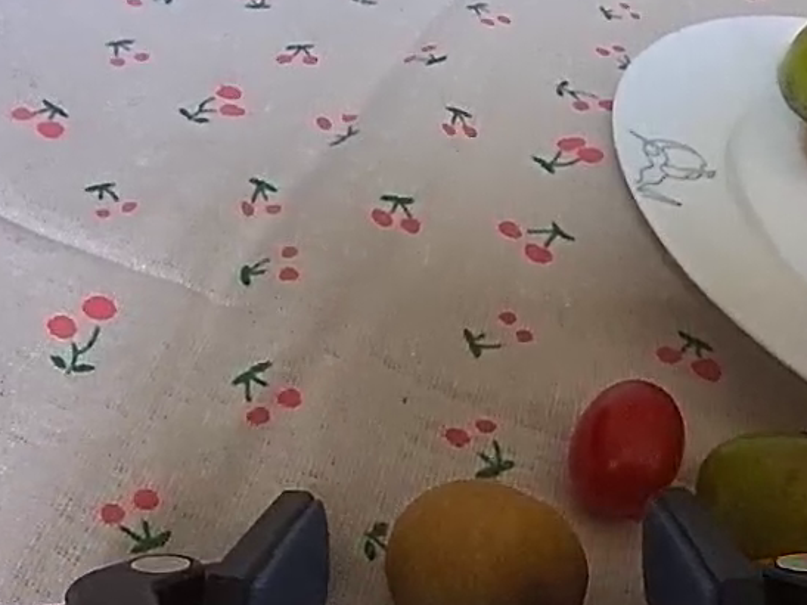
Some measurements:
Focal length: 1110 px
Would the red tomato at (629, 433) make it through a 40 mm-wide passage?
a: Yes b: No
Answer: a: Yes
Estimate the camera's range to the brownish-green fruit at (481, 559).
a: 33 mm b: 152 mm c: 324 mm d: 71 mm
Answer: b: 152 mm
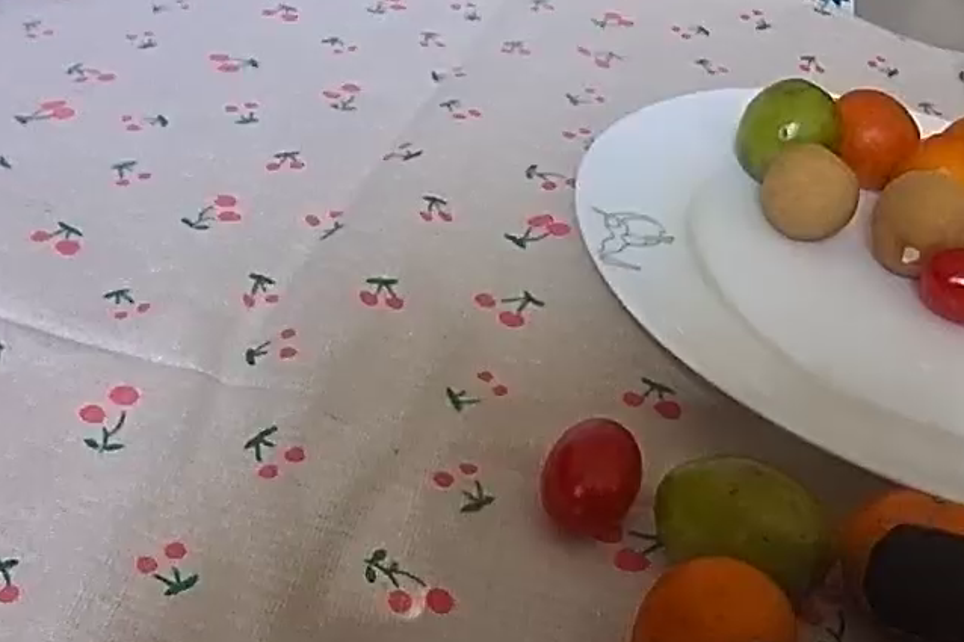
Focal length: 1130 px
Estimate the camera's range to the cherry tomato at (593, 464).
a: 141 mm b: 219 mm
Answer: b: 219 mm
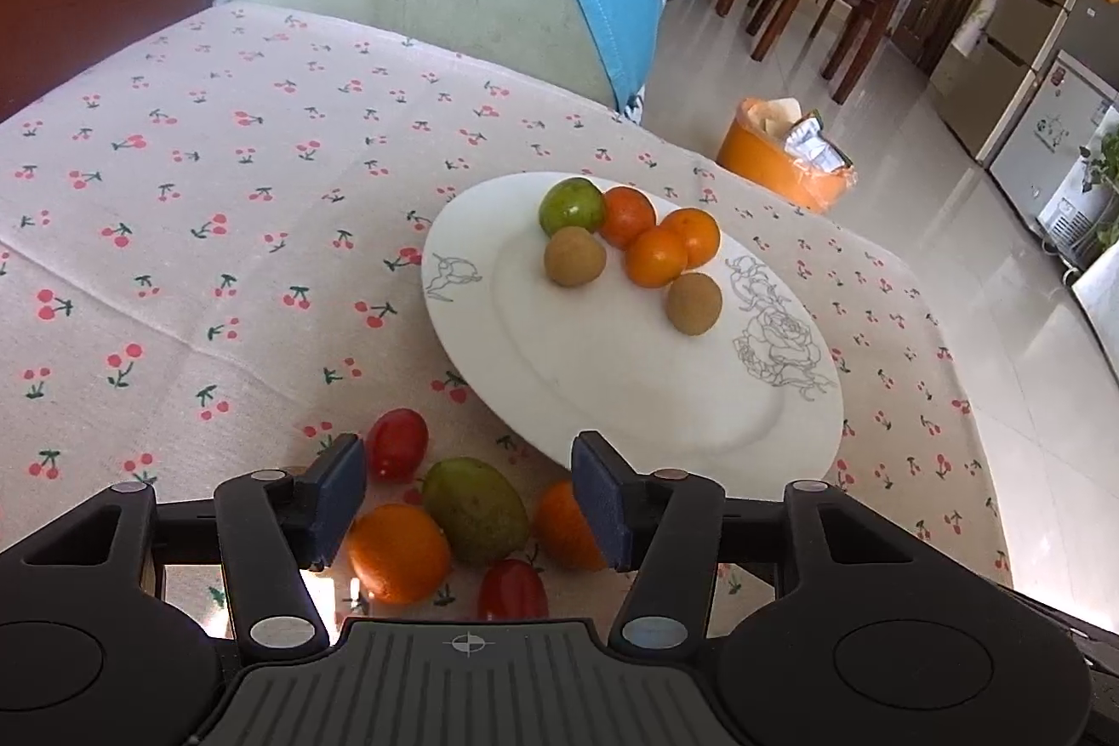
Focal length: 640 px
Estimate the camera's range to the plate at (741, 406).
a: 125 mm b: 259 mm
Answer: b: 259 mm
